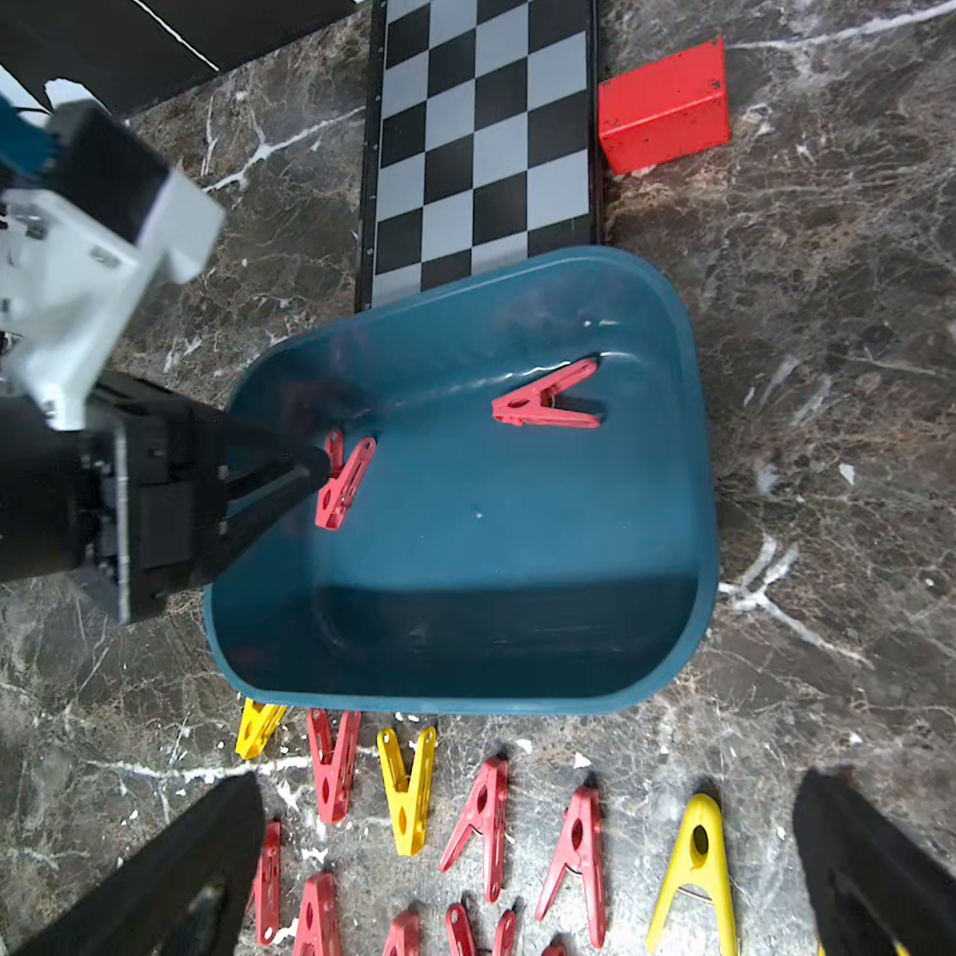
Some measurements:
Query: If this photo were mirrored horizontally, would the red block near (662, 111) appear to the right or left of the end yellow clothespin near (258, 734)? Answer in JSON.
Result: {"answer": "left"}
Query: If you edit the photo so the end yellow clothespin near (258, 734) and the red block near (662, 111) trade places, would the end yellow clothespin near (258, 734) then be on the left or right of the red block near (662, 111)? Answer in JSON.
Result: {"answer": "right"}
